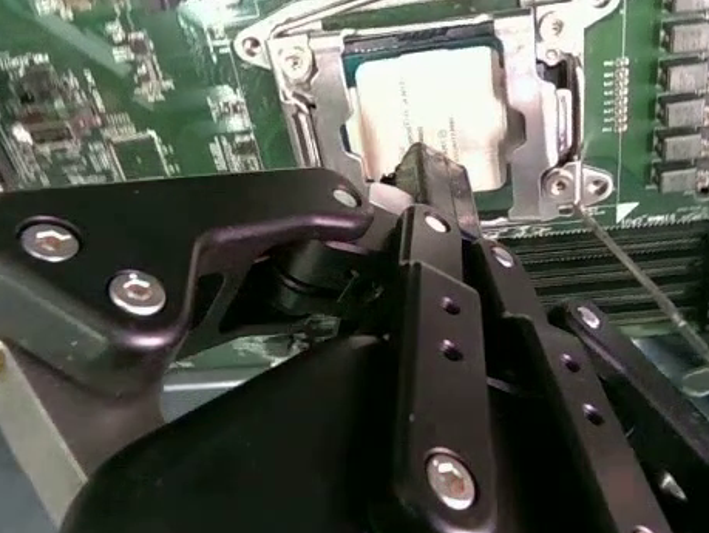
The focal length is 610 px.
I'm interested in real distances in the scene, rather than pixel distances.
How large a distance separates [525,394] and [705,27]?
11.4cm

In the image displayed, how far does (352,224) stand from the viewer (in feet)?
0.373

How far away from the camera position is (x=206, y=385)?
0.789 feet

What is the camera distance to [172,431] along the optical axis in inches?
2.65

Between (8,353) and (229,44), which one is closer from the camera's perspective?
(8,353)

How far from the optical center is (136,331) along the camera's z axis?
0.071 metres

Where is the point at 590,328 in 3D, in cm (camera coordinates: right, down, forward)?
(4.6, 1.2, 11.8)

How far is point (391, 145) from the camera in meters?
0.174

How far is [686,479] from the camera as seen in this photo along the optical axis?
98mm

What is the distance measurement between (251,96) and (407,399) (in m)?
0.128

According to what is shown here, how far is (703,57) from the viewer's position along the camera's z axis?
0.155m

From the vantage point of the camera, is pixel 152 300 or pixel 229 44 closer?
pixel 152 300

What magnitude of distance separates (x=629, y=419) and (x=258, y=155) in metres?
0.128

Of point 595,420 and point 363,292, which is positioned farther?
point 363,292

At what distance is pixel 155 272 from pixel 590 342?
80 mm

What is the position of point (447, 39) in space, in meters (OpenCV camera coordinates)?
(0.025, -0.061, 0.159)

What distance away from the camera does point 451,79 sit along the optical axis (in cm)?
16.0
